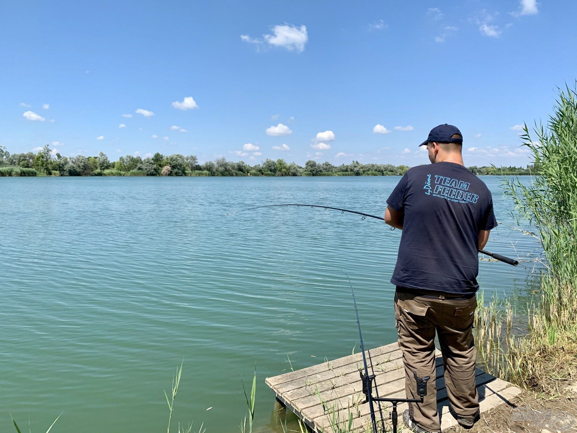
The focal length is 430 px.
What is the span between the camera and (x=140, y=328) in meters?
6.32

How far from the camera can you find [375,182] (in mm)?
70500

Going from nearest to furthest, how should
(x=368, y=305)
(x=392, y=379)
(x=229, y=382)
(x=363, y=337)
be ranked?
(x=392, y=379) → (x=229, y=382) → (x=363, y=337) → (x=368, y=305)

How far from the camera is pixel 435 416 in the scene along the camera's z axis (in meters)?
3.11

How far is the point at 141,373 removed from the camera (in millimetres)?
5004

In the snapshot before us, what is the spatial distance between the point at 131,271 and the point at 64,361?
165 inches

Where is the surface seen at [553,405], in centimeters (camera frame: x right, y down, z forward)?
(220, 157, 354)

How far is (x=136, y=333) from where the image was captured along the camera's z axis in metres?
6.13

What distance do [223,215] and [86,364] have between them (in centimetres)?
1523

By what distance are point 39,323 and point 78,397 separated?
99.1 inches

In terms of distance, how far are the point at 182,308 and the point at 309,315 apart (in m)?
2.12

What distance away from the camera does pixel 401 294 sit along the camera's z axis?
2.98m

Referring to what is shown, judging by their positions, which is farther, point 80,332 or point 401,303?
point 80,332

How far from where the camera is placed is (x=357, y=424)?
3285mm

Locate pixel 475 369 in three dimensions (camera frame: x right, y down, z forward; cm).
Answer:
(186, 152, 425)

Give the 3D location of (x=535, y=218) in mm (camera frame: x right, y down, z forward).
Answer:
(3864, 31, 6684)

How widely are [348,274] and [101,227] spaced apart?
10.6 metres

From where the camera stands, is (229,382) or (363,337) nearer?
(229,382)

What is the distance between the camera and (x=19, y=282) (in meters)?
8.52

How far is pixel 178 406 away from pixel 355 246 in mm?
8745

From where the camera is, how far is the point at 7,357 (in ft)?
17.7

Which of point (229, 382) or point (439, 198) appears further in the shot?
point (229, 382)

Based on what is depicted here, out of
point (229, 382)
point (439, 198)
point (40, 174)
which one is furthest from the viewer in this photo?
point (40, 174)
